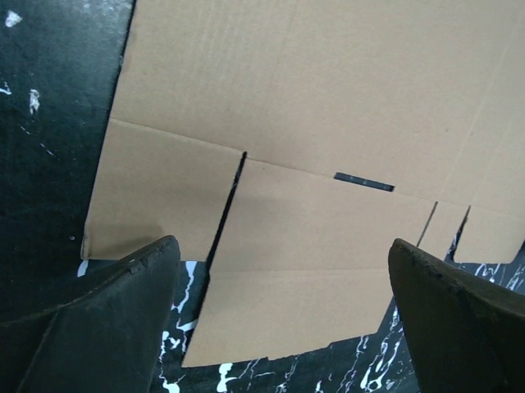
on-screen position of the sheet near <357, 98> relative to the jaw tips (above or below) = above
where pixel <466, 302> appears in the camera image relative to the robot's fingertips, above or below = below
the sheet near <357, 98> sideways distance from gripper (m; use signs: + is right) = +0.040
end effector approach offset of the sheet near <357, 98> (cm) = 8.4
